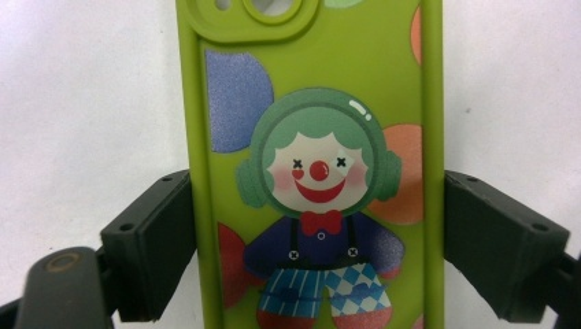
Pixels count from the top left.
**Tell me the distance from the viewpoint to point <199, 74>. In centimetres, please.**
7.9 cm

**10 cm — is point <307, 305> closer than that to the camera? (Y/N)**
Y

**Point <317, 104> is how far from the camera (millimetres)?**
79 mm

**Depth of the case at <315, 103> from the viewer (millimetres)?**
79 mm

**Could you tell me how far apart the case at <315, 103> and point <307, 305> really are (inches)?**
2.2 in

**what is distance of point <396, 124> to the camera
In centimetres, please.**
7.9 cm

